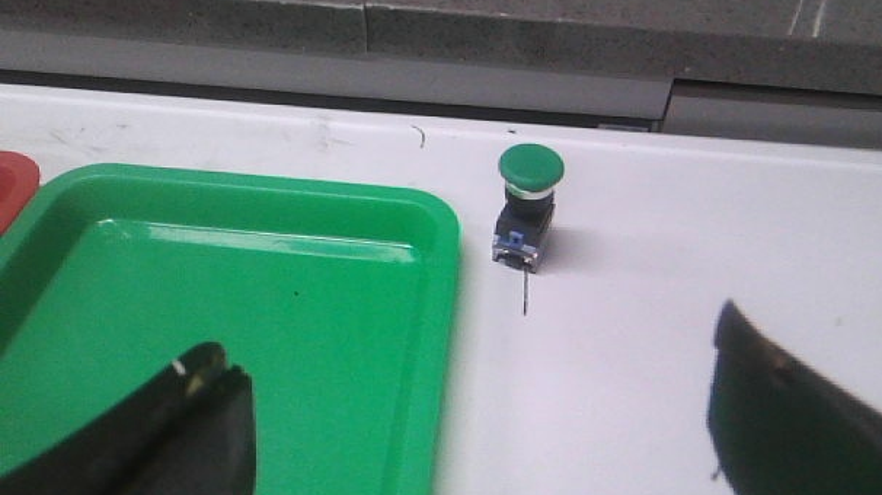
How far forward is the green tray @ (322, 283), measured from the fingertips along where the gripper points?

Approx. 11.3 inches.

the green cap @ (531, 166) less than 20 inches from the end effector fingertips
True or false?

true

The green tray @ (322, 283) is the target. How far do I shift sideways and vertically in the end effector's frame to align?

Go 3.5 inches left and 5.2 inches down.

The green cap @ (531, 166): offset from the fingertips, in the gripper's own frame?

Move 1.4 inches right, 2.3 inches down and 11.4 inches forward.

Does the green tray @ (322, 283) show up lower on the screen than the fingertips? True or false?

False.

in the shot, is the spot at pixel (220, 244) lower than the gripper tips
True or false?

False.

